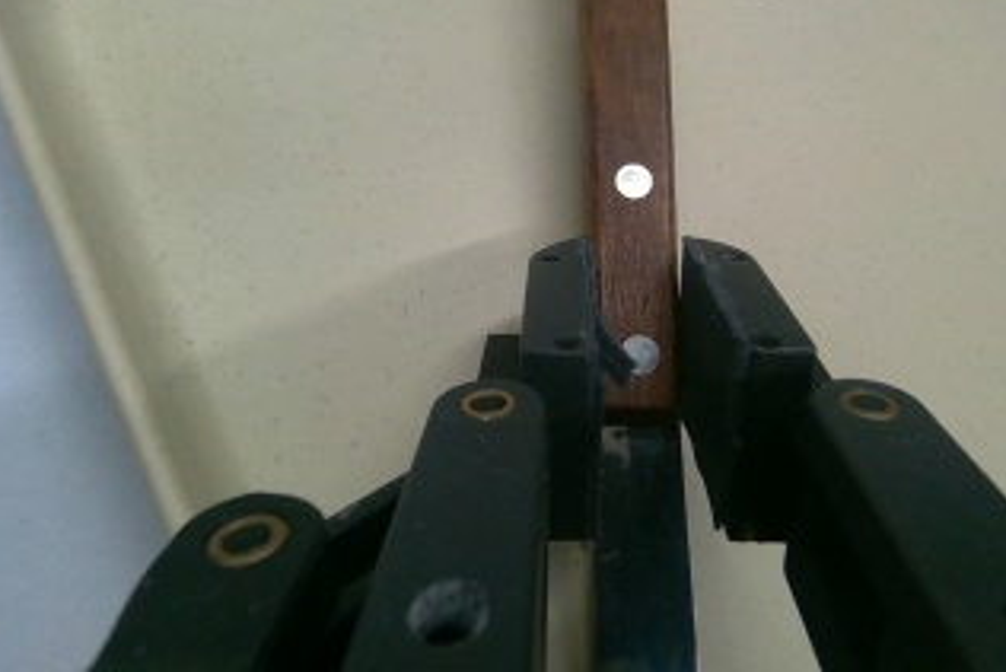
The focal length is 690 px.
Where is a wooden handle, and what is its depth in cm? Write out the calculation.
Location: (638, 135)
Edge pixels: (589, 165), (668, 161)
Span in the image = sqrt((668 - 589)^2 + (165 - 161)^2) = 79 px
Real span ≈ 1.2 cm
Depth = focal length * real span / span in the image = 690 * 1.2 / 79 = 10.5 cm
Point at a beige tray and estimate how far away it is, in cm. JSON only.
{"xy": [281, 74], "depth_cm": 11.4}
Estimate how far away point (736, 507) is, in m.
0.078
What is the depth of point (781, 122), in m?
0.149
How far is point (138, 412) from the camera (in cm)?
8.3
